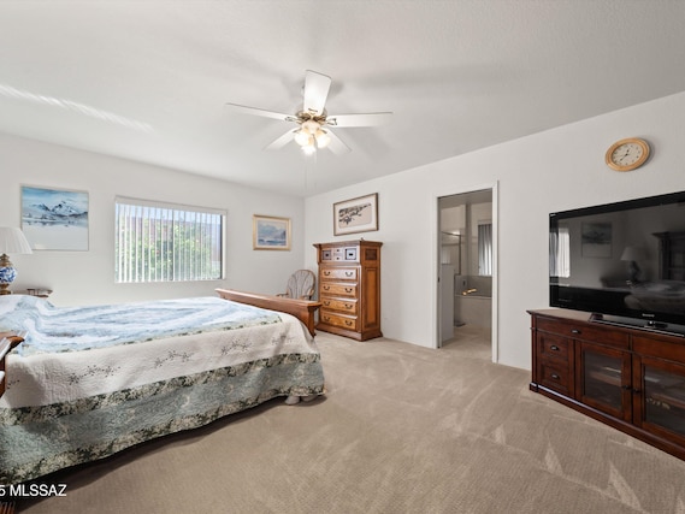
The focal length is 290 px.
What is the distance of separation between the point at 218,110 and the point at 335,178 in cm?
228

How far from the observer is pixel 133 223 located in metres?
4.03

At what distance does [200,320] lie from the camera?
2261mm

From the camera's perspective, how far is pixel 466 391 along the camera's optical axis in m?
2.54

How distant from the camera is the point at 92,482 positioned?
60.0 inches

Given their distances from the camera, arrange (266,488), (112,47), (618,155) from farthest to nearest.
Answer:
(618,155) > (112,47) > (266,488)

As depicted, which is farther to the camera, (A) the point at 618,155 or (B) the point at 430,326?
(B) the point at 430,326

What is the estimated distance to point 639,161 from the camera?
2.33 m

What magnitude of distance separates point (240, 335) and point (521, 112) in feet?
9.72

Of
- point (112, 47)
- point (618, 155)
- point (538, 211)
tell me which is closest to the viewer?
point (112, 47)

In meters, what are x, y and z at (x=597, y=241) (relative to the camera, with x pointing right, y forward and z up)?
(1.97, 2.23, 0.12)

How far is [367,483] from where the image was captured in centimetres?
150

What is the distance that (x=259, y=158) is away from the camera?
3711mm

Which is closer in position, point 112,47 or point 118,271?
point 112,47

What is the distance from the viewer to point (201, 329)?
79.4 inches

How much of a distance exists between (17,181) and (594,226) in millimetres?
5652

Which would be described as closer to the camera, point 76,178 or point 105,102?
point 105,102

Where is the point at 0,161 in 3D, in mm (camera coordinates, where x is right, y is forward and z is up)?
(-3646, 3173, 1015)

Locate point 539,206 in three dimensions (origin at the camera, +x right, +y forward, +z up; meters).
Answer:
(2.00, 2.92, 0.51)

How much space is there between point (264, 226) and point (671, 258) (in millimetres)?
5020

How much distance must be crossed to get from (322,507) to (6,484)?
1422mm

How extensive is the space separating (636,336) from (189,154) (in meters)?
4.54

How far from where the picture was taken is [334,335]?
4557mm
